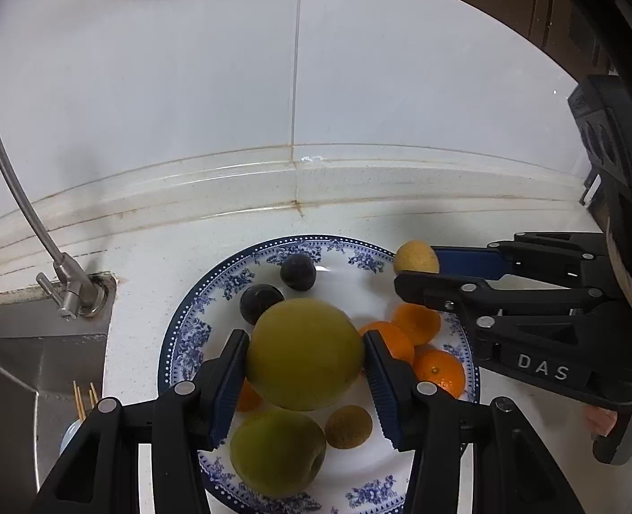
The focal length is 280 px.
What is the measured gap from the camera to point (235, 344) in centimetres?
9.7

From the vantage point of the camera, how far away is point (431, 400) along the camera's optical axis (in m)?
0.068

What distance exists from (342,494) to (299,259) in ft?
0.526

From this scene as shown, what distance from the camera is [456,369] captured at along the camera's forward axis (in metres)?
0.141

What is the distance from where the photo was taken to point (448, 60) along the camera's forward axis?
0.202 meters

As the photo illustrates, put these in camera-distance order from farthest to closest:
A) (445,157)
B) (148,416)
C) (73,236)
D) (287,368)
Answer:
(445,157) → (73,236) → (287,368) → (148,416)

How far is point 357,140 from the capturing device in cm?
25.8

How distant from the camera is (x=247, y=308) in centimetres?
17.2

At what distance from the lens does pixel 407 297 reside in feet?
0.471

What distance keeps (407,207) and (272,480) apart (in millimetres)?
288

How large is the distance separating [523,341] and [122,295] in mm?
265

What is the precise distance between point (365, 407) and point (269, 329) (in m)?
0.100

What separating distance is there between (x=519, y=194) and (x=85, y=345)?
59.9 centimetres

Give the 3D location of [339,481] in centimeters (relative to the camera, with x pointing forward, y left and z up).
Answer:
(11.7, -1.5, -12.6)

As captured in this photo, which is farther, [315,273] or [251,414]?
[315,273]

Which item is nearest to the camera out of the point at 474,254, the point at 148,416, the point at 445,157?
the point at 148,416

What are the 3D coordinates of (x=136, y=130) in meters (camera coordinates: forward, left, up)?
(0.187, 0.157, 0.114)

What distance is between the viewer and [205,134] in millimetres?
214

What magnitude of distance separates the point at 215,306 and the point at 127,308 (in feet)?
0.270

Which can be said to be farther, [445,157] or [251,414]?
[445,157]

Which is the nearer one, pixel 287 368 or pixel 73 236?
pixel 287 368

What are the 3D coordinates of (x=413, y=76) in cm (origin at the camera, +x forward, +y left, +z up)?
(21.4, -9.6, 17.5)

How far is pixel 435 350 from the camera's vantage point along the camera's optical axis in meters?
0.155
